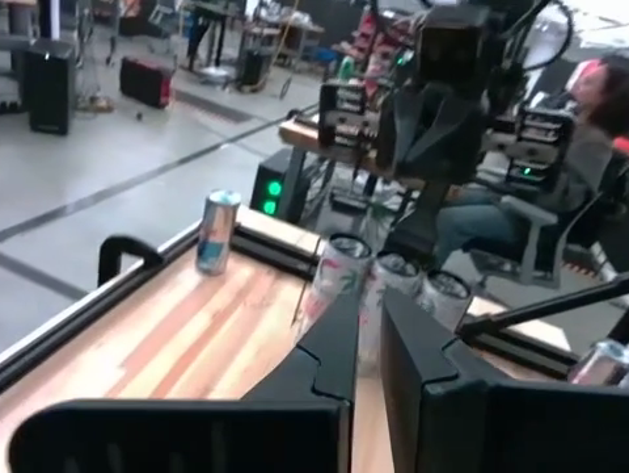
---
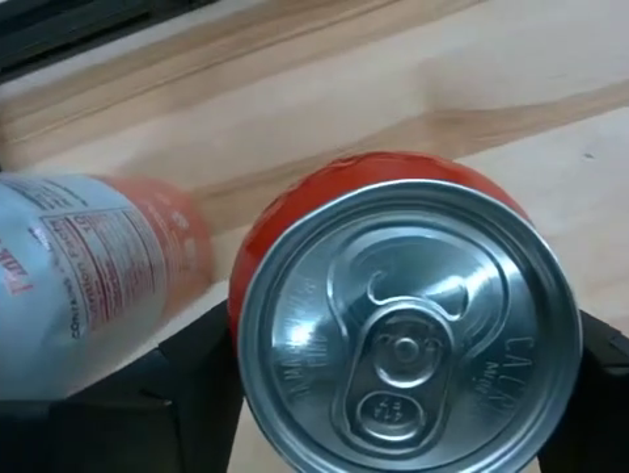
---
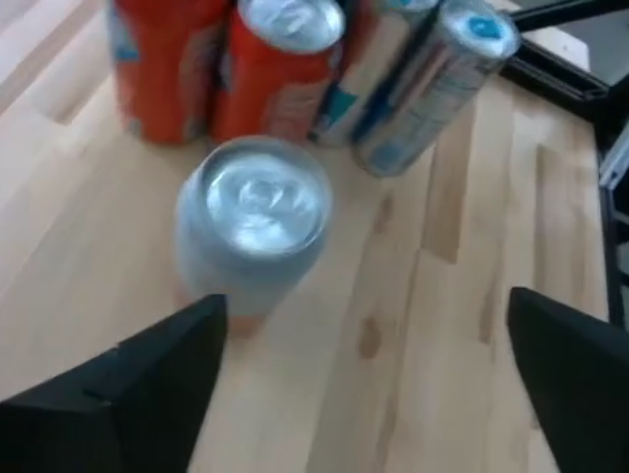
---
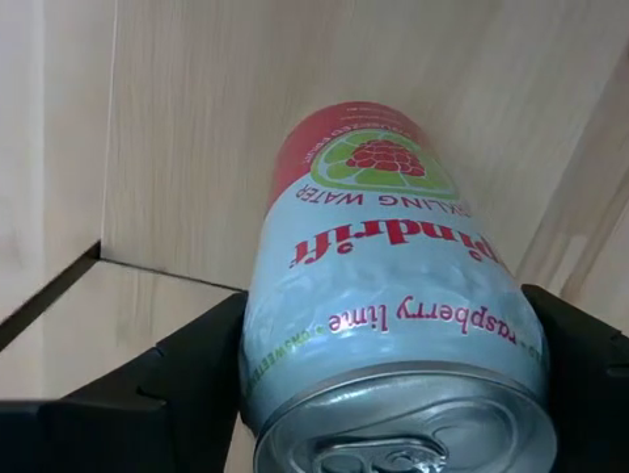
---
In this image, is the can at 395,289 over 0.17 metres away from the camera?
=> No.
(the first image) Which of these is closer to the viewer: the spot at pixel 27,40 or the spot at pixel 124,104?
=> The spot at pixel 27,40.
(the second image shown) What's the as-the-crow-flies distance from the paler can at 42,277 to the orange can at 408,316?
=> 0.08 metres.
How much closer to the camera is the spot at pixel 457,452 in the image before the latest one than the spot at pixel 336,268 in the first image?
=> 0.16 metres.
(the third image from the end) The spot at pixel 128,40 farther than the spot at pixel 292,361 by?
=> 0.11 metres.
